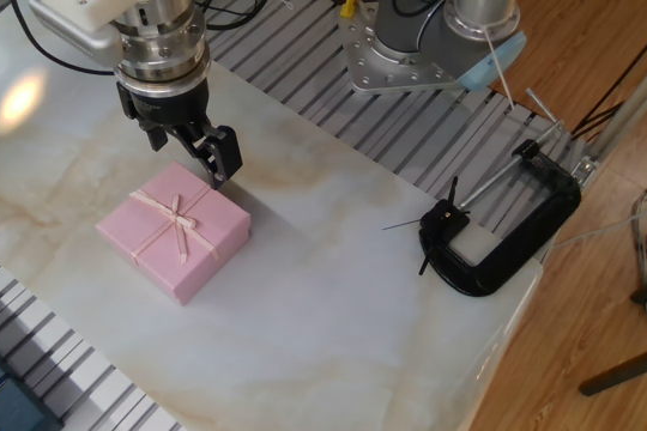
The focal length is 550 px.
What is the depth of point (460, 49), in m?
0.859
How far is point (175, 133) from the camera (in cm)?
55.9
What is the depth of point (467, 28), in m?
0.827
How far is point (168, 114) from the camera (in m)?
0.518
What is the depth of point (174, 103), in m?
0.508
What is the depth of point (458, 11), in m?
0.822
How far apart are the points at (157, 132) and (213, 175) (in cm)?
9.3
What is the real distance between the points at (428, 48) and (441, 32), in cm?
4.0
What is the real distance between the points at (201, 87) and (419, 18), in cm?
52.3
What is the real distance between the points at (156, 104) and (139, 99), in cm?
1.8
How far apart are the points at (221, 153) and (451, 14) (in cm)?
49.4
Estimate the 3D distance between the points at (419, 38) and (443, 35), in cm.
5.4
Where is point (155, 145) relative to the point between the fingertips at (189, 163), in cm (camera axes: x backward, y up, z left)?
0.0, 2.1, 4.1
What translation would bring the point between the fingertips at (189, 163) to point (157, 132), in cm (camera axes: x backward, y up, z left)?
1.0, 3.5, 3.6
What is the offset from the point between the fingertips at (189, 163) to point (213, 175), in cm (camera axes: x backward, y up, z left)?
4.3, -1.7, -3.4
